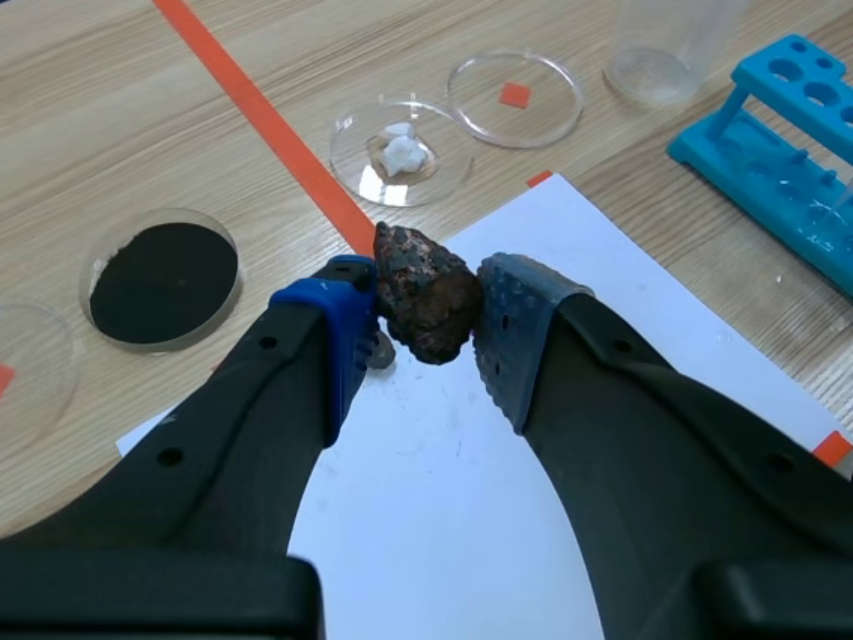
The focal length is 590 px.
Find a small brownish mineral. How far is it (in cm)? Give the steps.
Position in the image: (429, 294)
Endpoints: (378, 269), (471, 329)
Size in pixels = sqrt((471 - 378)^2 + (329 - 269)^2) = 111 px
True size: about 2.5 cm
Depth = focal length * true size / size in pixels = 590 * 2.5 / 111 = 13.3 cm
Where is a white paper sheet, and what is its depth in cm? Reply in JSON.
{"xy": [434, 530], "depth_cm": 26.5}
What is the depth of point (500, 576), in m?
0.255
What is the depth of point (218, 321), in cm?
31.9
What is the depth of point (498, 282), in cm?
12.5
